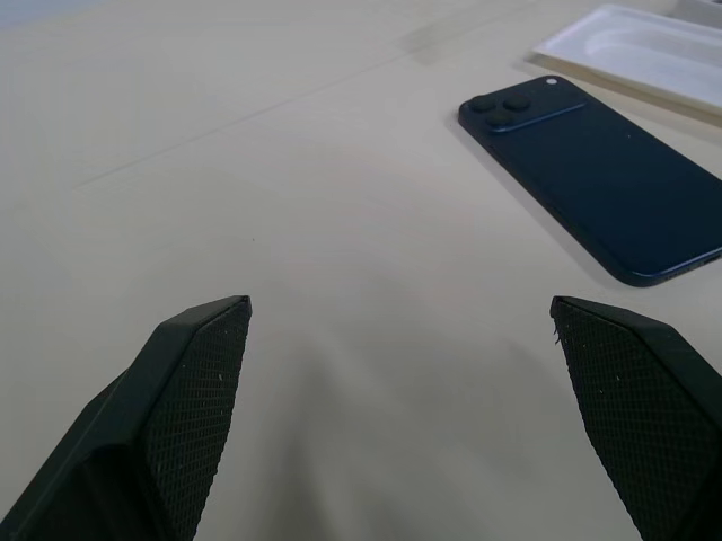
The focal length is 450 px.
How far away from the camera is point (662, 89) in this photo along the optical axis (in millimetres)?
248

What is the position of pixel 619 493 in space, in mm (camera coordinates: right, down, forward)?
(44, 38, 76)

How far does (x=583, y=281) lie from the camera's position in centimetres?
18.1

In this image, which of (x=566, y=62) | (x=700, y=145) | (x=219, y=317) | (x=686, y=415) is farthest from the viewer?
(x=566, y=62)

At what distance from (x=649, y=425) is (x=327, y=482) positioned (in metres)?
0.091

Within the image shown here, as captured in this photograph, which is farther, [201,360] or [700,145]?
[700,145]

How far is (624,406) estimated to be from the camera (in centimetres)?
7.6

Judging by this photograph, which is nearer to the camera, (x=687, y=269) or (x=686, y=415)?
(x=686, y=415)

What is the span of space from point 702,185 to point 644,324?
169mm

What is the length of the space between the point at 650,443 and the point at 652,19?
340mm

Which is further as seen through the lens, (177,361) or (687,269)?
(687,269)

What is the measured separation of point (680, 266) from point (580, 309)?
0.118 meters

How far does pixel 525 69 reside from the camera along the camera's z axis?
28.4 cm

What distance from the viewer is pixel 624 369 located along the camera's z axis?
3.00 inches

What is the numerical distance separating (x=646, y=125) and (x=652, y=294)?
4.56 inches

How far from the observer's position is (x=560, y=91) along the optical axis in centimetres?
25.8

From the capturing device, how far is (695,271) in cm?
17.8

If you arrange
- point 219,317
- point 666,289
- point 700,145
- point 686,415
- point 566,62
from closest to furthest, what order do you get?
1. point 686,415
2. point 219,317
3. point 666,289
4. point 700,145
5. point 566,62

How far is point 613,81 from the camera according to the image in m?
0.267

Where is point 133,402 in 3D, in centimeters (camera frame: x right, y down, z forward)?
(-3.1, 1.7, 6.0)

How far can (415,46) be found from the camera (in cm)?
32.4

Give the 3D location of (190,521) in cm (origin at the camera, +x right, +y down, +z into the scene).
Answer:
(-2.7, 3.8, 6.9)
